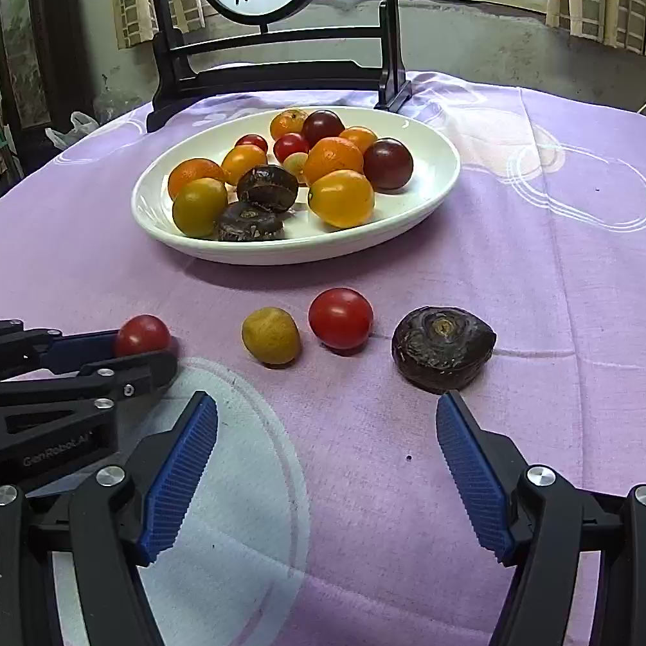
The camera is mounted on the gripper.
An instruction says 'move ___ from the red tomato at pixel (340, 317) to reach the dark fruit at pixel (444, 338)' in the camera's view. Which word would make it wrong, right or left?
left
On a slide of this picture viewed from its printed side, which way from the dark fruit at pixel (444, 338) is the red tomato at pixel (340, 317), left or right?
left
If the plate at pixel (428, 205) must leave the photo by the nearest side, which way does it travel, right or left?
right
